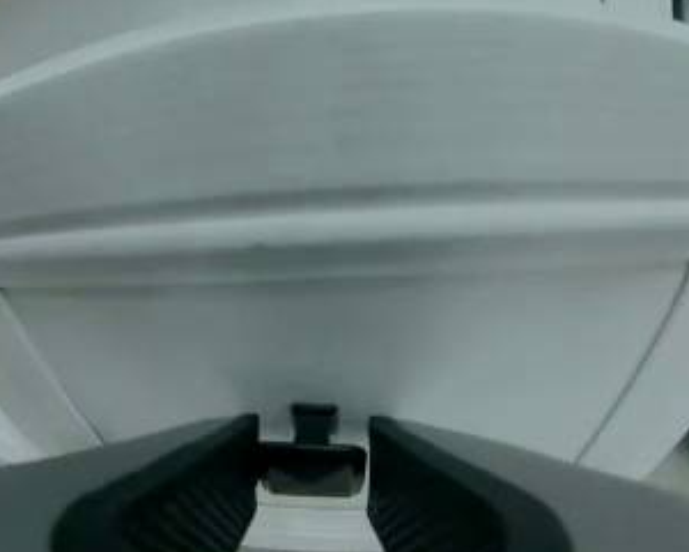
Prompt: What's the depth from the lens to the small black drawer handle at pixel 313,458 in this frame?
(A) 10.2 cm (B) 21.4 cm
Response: A

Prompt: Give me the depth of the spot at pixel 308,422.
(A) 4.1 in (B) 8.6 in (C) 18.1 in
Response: A

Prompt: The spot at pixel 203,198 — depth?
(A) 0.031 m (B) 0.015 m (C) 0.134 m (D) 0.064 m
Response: D

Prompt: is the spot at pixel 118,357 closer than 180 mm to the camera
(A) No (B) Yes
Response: B

